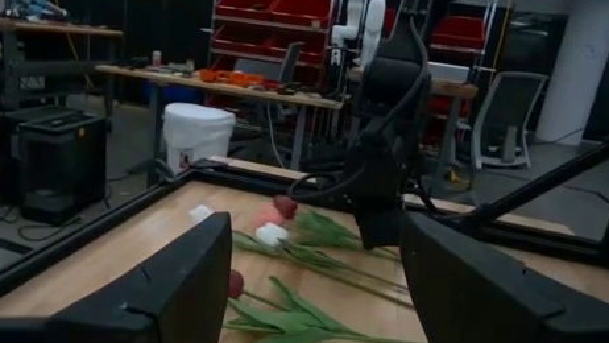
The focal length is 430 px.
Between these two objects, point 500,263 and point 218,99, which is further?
point 218,99

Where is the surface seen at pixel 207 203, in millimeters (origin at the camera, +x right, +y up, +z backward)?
(-164, -54, -716)

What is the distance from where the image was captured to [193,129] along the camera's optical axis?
8.167 feet

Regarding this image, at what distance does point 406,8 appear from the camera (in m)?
0.569

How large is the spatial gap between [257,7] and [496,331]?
3917 mm

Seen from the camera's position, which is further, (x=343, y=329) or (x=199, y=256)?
(x=343, y=329)

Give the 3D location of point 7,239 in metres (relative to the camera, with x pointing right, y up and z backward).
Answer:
(-1.437, -0.328, -1.981)

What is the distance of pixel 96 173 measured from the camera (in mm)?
2480

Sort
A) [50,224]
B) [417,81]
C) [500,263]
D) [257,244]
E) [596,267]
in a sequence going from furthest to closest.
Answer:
[50,224] > [596,267] > [257,244] > [417,81] > [500,263]

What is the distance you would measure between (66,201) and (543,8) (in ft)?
15.691

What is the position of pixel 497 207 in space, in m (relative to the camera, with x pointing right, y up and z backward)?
(0.322, -0.060, -0.730)

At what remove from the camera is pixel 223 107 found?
10.893ft

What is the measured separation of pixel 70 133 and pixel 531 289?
248.5cm

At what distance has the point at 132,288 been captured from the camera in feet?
0.218

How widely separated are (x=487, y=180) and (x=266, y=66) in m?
1.917

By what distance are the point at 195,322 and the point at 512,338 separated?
5.2 centimetres

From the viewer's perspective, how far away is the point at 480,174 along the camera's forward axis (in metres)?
3.294

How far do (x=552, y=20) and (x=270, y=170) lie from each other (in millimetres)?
4769

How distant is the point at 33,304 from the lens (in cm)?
41.3

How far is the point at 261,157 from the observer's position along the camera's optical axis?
3.398 meters

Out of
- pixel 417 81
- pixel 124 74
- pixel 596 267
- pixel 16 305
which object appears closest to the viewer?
pixel 16 305

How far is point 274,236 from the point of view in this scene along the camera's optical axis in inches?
23.14

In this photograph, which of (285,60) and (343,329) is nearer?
(343,329)
